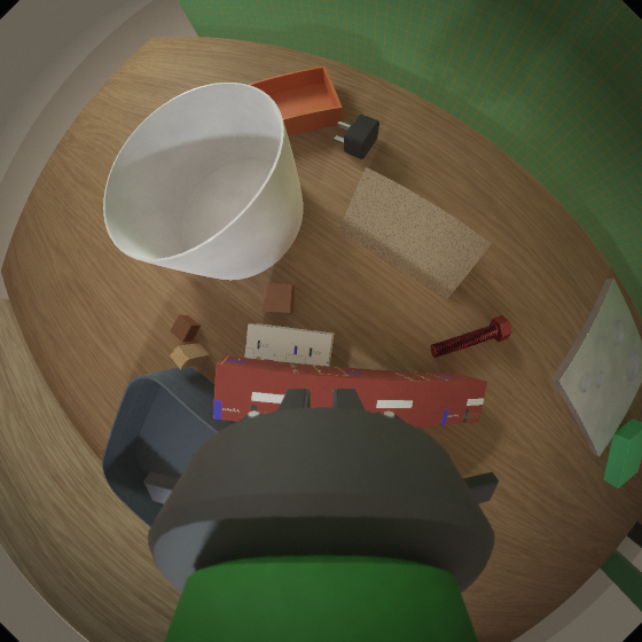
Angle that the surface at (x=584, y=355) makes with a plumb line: 89°
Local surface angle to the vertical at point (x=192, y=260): 1°
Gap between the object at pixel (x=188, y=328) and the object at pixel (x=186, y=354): 0.009 m
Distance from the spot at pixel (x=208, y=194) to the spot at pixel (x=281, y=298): 0.179 m
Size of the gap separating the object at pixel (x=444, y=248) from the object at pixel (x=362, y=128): 0.046 m
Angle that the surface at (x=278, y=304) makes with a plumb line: 90°
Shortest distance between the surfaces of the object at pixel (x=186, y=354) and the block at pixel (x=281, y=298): 0.088 m
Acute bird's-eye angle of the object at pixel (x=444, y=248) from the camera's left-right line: 31°
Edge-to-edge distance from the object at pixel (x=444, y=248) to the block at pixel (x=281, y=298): 0.077 m
